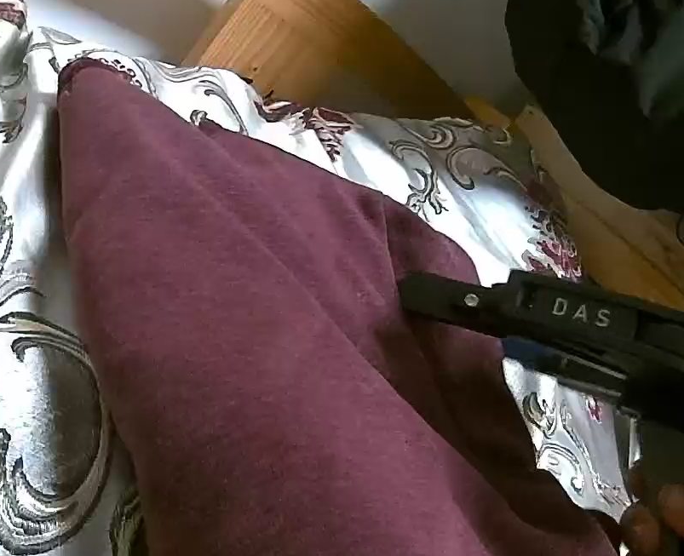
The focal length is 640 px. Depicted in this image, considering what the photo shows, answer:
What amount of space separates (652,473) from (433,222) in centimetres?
25.4

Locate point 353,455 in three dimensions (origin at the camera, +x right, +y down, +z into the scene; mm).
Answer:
(3, 41, 145)

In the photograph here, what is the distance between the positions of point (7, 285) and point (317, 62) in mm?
405

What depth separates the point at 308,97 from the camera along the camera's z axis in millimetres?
539

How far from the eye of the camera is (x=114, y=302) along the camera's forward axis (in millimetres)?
163

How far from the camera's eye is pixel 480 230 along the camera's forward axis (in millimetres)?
459

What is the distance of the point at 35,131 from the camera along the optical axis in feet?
0.731

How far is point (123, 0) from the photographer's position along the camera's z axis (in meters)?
0.419

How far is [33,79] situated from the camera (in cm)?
25.1

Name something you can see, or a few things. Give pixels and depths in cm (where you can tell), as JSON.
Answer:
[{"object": "maroon garment", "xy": [276, 387]}, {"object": "black jacket", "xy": [677, 46], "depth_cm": 36.2}]

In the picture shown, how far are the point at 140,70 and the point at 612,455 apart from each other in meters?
0.434

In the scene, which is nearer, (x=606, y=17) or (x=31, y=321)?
(x=31, y=321)

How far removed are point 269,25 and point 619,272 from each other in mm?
401

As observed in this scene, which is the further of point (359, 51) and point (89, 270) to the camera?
point (359, 51)

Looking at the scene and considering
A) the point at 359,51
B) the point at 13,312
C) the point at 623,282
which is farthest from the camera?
the point at 623,282

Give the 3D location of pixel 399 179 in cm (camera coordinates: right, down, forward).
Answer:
(4.2, -7.2, 45.8)

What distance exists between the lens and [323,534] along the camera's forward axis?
0.416 ft

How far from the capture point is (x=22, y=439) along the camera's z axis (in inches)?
5.46
